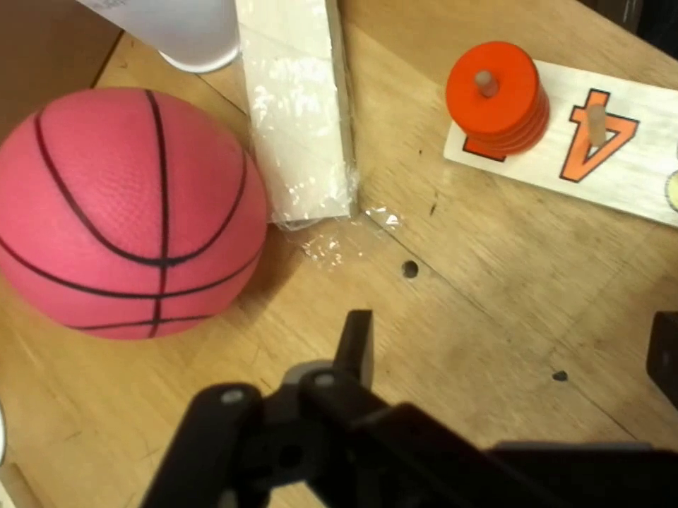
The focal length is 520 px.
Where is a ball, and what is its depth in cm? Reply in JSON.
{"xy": [126, 212], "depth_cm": 19.9}
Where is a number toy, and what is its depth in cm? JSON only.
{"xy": [645, 169], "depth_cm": 21.9}
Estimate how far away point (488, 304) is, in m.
0.26
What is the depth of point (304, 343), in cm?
29.1
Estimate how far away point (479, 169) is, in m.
0.26
